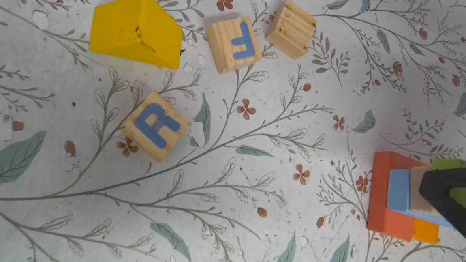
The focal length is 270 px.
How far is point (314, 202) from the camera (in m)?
0.206
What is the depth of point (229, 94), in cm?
19.8
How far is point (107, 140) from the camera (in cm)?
16.9
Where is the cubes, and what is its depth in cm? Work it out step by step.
Position in the image: (232, 47)
Edges: (226, 20), (241, 67)
Span in the image = √((241 - 226)² + (67 - 20)²) = 49 px
True span ≈ 3.2 cm
Distance = focal length · true span / span in the image = 270 · 3.2 / 49 = 17.6 cm
